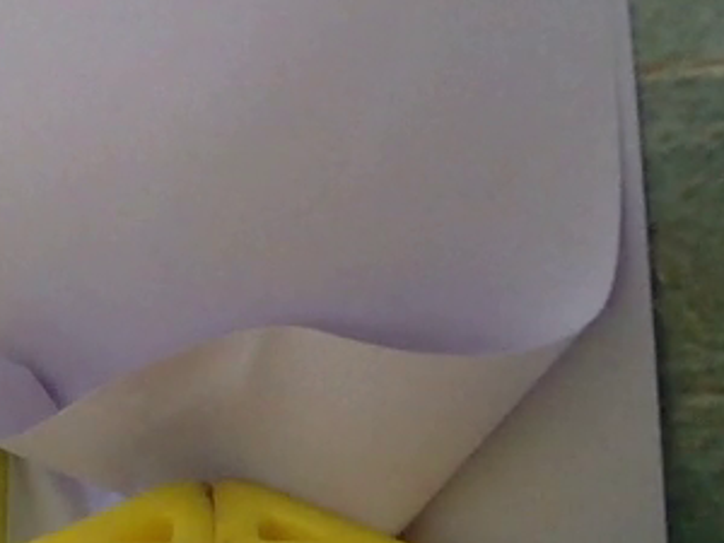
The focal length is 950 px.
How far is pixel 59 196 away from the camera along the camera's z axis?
91 millimetres

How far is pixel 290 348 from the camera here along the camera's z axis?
0.081m

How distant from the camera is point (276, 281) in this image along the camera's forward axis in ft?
0.261

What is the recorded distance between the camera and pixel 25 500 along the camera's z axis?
10.8cm

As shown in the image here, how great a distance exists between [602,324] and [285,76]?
1.13 inches

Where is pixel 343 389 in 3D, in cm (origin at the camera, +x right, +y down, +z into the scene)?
(-0.2, 1.0, 7.9)

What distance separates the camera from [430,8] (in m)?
0.063

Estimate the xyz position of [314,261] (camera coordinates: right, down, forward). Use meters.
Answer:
(-0.004, -0.001, 0.077)

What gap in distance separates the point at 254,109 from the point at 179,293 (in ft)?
0.069

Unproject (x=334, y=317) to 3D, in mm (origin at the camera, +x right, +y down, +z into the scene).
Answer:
(-2, 4, 78)

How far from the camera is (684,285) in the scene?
62 mm

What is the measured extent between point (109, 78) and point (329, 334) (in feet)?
0.098

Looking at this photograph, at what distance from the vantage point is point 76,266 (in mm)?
93

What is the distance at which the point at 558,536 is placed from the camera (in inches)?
2.91

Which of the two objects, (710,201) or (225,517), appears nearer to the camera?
(710,201)

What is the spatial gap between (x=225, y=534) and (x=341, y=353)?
18 mm

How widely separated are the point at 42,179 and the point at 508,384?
0.050m

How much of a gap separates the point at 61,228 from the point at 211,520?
0.032m

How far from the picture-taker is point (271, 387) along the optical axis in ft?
0.273

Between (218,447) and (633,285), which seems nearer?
(633,285)

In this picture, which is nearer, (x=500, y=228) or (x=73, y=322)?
(x=500, y=228)
